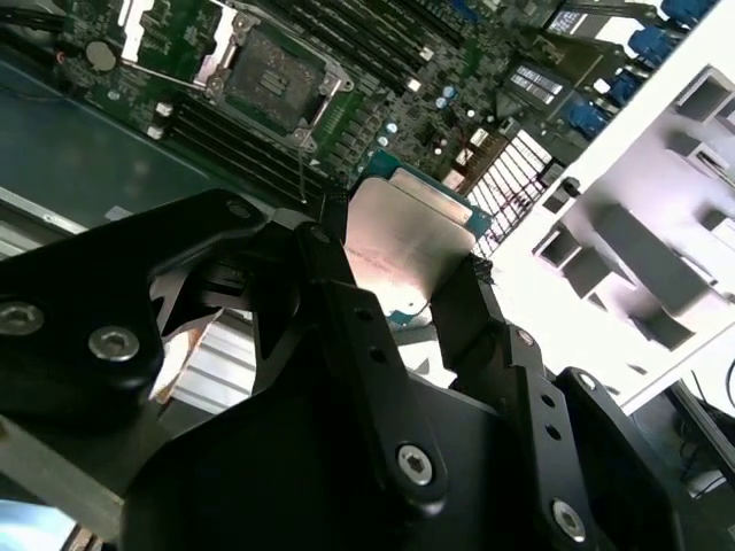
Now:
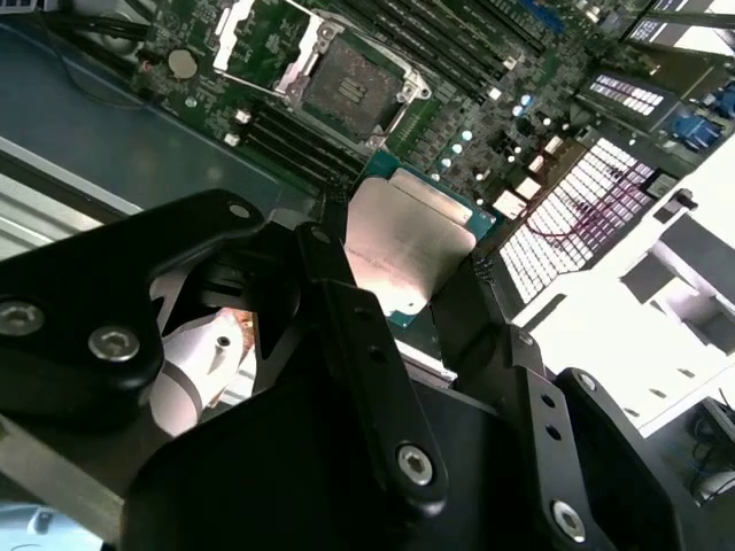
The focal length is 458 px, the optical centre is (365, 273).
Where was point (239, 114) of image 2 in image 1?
[159, 106]
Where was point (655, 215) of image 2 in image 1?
[544, 204]
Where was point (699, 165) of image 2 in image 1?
[583, 153]
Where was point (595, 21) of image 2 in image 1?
[494, 9]
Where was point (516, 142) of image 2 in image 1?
[444, 135]
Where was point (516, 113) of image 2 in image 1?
[439, 104]
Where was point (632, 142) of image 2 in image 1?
[543, 133]
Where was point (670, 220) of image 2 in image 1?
[561, 210]
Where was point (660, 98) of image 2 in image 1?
[560, 87]
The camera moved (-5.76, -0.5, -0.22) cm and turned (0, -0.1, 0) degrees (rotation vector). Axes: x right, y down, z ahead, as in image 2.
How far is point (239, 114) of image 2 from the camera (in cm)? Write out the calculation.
Match in image 1: (159, 106)
Lens distortion: small
Corrected for the turn = (159, 106) rotated by (0, 0.1, 0) degrees = (160, 106)
Shift in x = 160 − 239 = -79 px
Pixels from centre = 160 − 365 = -205 px
Depth = (focal length × move right − pixels from centre × move ahead) / shift = (458 × (-5.76) − (-205) × (-0.22)) / (-79) = (-2638.08 − 45.1) / (-79) = -2683.18 / (-79) = 34.0 cm
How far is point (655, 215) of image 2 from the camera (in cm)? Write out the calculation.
Match in image 1: (544, 204)
Lens distortion: small
Corrected for the turn = (544, 204) rotated by (0, 0.1, 0) degrees = (545, 204)
Shift in x = 545 − 655 = -110 px
Pixels from centre = 545 − 365 = 180 px
Depth = (focal length × move right − pixels from centre × move ahead) / shift = (458 × (-5.76) − 180 × (-0.22)) / (-110) = (-2638.08 − (-39.6)) / (-110) = -2598.48 / (-110) = 23.6 cm
